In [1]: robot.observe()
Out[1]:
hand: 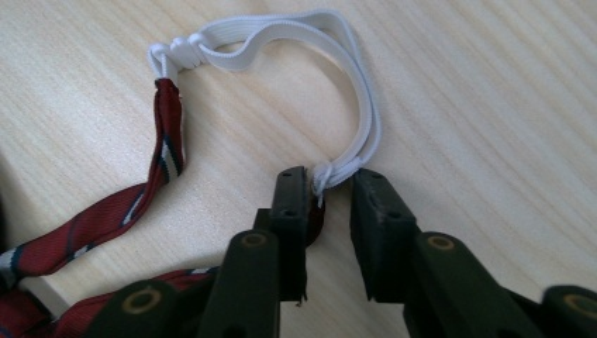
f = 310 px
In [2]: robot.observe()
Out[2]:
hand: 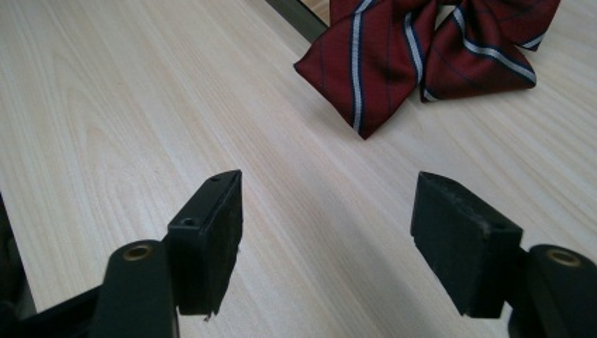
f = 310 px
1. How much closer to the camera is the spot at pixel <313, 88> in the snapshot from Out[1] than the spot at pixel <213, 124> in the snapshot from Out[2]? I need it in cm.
9.0 cm
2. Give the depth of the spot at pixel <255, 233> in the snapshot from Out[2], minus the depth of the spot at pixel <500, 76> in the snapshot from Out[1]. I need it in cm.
6.2 cm
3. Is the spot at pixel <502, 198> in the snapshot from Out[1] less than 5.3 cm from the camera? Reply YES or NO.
NO
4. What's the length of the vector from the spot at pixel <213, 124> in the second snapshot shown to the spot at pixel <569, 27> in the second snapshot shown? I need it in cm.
24.0 cm
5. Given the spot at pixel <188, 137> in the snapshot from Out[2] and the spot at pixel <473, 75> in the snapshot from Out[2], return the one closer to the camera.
the spot at pixel <473, 75> in the snapshot from Out[2]
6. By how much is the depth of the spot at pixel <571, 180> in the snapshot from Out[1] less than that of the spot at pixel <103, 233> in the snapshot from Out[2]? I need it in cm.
7.1 cm
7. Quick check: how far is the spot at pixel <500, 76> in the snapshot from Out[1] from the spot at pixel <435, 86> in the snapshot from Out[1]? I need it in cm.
2.4 cm
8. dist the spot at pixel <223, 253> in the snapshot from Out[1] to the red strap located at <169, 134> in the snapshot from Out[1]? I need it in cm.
4.8 cm
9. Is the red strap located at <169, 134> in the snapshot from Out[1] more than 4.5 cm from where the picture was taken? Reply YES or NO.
YES
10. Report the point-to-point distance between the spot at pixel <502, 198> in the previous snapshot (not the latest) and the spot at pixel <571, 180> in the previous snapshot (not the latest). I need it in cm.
2.7 cm
